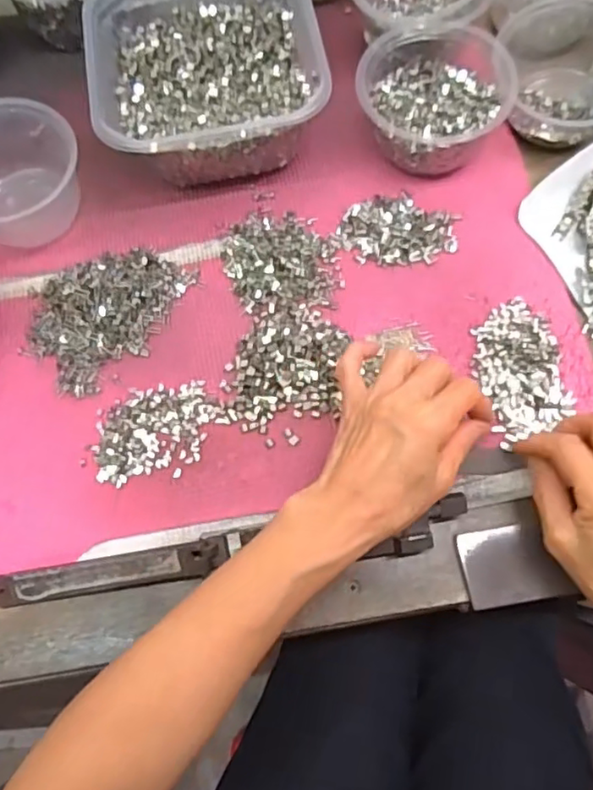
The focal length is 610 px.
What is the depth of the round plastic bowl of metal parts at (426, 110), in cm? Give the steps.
Edge pixels: (356, 92), (518, 92)
Actual span ≈ 12.8 cm
Span in pixels = 518 - 356 = 162 px
Depth = focal length × actual span / span in pixels = 610 × 12.8 / 162 = 48.2 cm
